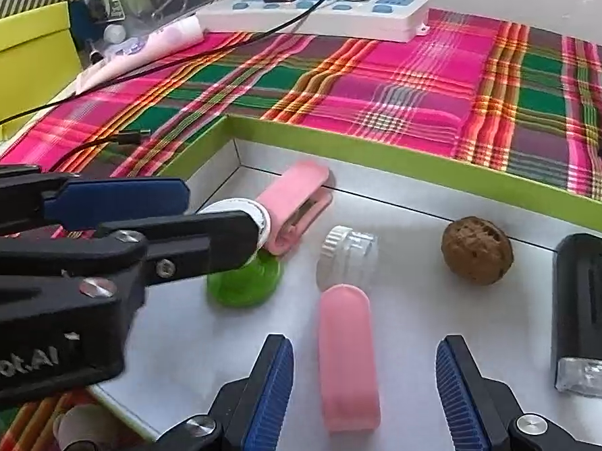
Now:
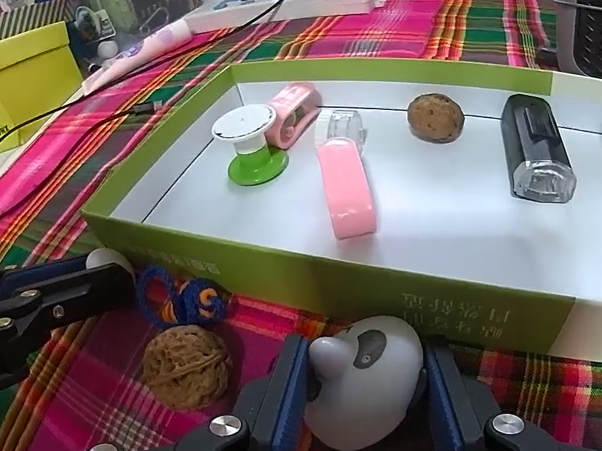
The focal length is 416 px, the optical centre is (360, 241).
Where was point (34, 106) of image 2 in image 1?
[20, 100]
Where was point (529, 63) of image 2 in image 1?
[592, 156]
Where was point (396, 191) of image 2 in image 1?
[410, 356]
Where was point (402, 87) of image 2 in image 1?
[440, 193]
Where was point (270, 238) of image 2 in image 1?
hidden
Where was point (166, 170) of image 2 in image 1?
hidden
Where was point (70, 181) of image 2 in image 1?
hidden
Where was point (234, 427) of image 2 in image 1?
on the gripper
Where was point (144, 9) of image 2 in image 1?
out of view
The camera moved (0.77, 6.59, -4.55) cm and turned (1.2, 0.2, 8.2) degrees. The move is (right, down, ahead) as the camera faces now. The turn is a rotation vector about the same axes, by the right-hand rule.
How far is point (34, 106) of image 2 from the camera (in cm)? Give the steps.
Same point in image 1: (20, 100)
Lens distortion: too large to triangulate
Depth by eye ≈ 35.7 cm
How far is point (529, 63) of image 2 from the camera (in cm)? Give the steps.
Same point in image 1: (592, 156)
Lens distortion: too large to triangulate
Depth by eye ≈ 27.4 cm
